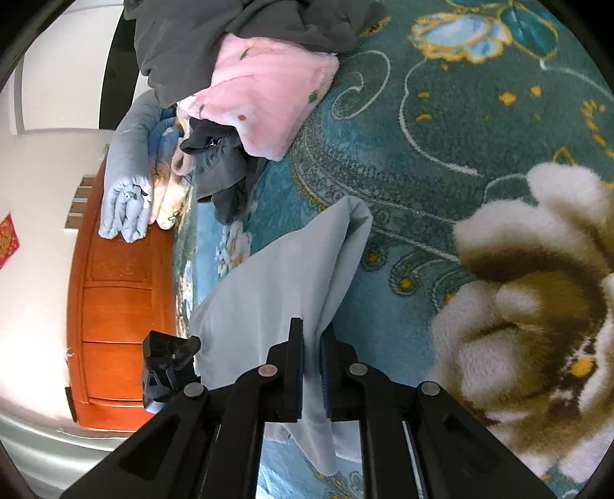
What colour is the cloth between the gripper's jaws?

The cloth between the jaws is light grey.

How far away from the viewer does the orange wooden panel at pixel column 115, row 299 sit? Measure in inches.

About 32.1 inches.

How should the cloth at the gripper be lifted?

Pinch it gently and lift slowly

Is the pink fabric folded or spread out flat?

Folded up

